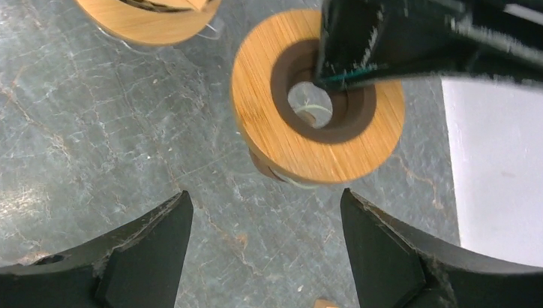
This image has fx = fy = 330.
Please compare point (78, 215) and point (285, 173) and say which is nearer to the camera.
Point (285, 173) sits closer.
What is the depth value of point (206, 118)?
About 37.0 centimetres from the camera.
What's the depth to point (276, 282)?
It's 43.5 centimetres away.
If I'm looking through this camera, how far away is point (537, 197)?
Approximately 52.8 centimetres.
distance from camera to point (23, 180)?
Around 29.0 centimetres.
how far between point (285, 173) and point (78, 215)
It comes to 25.2 centimetres.
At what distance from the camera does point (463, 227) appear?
It's about 64.7 centimetres away.
